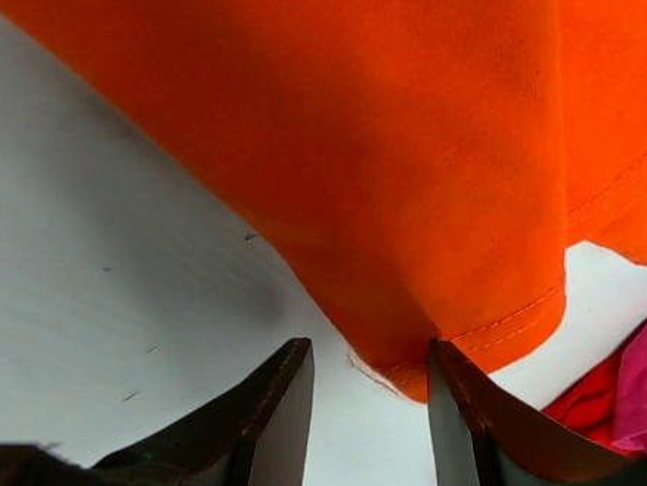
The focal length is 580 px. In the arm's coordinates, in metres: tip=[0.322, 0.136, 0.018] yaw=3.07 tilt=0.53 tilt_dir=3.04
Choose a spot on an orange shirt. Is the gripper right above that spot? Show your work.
Orange shirt: at (491, 339)
Going straight down, the gripper lands at: (367, 351)
Gap right in the image ~ 0.034 m
Gap up in the image ~ -0.009 m, after correcting for the viewing angle (in raw pixels, the point is above the landing spot)
Image right, in the arm's axes = (cos(yaw), sin(yaw)) = (cos(3.07), sin(3.07)) = (-0.997, 0.072)
Image up, in the arm's axes = (-sin(yaw), cos(yaw)) = (-0.072, -0.997)
Move = gap right * image right + gap up * image up = 0.034 * (-0.997, 0.072) + (-0.009) * (-0.072, -0.997) = (-0.033, 0.011) m
Target = tip + move = (0.322, 0.136) + (-0.033, 0.011) = (0.289, 0.147) m
Length of the move = sqrt((-0.033)**2 + 0.011**2) = 0.035 m
Lined up (within 0.02 m)? 0.035 >= 0.02, so no
